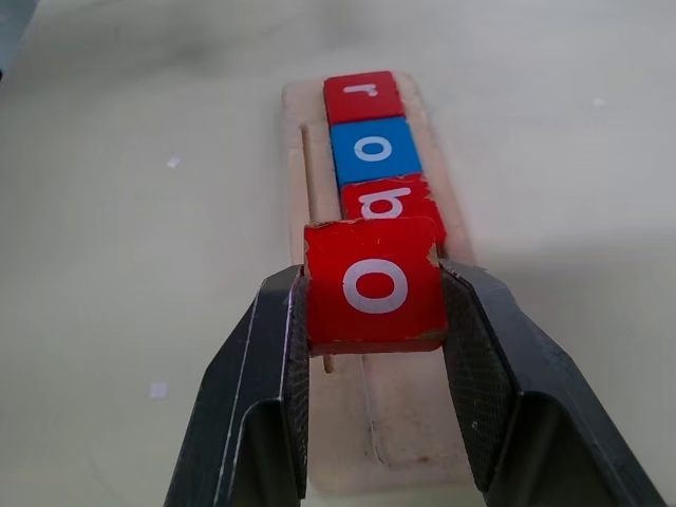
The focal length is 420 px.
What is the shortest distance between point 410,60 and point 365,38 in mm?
28

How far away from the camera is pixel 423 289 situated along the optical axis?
0.297 ft

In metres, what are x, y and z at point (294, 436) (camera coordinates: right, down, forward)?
(-0.006, 0.028, 0.063)

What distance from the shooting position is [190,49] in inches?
8.44

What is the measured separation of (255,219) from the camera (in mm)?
154

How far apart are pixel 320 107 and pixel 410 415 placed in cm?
12.9

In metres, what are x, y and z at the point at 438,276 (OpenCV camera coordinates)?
(0.023, 0.005, 0.092)

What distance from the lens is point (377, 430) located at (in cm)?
11.0

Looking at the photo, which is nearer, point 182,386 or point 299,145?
point 182,386

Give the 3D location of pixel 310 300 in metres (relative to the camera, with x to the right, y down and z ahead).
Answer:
(-0.005, 0.010, 0.091)

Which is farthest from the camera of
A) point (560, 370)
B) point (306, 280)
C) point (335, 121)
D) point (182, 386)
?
point (335, 121)

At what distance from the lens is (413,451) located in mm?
107

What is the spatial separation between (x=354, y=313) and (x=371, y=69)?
0.487 ft

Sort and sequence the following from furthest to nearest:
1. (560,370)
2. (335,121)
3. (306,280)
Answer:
1. (335,121)
2. (306,280)
3. (560,370)

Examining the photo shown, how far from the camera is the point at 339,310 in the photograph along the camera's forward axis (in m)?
0.09

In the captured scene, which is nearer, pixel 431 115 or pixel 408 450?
pixel 408 450

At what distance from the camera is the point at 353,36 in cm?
21.1

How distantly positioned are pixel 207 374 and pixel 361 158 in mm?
111

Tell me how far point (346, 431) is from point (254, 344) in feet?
0.18

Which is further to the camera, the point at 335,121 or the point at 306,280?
the point at 335,121

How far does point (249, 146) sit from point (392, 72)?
75 millimetres

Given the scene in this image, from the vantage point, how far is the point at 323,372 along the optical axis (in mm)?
119

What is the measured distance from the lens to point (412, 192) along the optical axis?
0.15m
